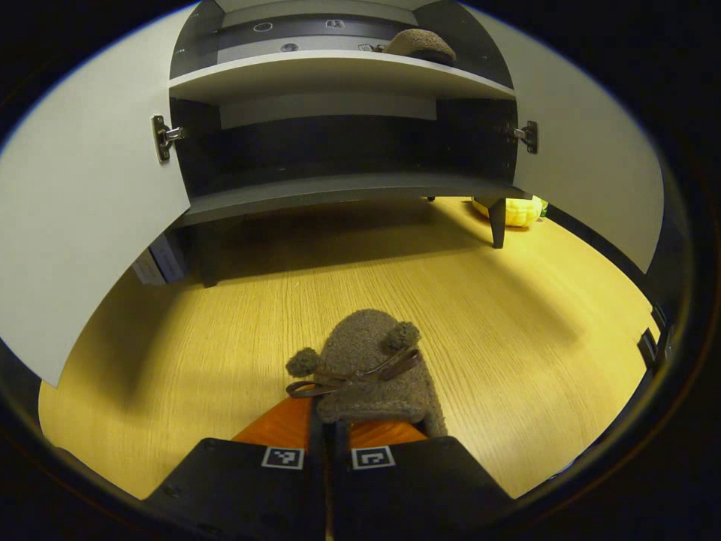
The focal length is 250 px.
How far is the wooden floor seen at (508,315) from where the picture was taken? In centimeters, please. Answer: About 24.6cm.
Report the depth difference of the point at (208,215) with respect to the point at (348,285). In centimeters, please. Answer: Something like -8.1cm.
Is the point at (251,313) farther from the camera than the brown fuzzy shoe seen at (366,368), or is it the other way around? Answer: The point at (251,313) is farther.
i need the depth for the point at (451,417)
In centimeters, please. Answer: It's roughly 15.1cm from the lens.
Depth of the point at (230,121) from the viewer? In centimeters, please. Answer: 34.0cm, roughly.
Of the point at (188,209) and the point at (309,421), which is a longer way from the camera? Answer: It would be the point at (188,209).
